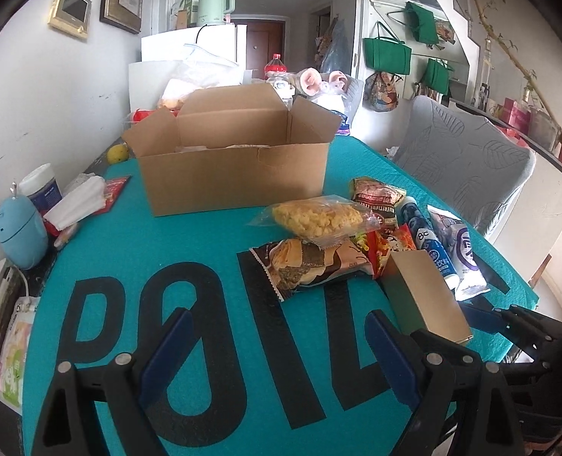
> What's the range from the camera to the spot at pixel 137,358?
About 6.1 cm
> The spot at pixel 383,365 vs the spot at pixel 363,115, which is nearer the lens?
The spot at pixel 383,365
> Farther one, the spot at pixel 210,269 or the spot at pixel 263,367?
The spot at pixel 210,269
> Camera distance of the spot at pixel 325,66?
About 186.2 cm
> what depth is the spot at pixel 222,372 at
About 13.7 cm
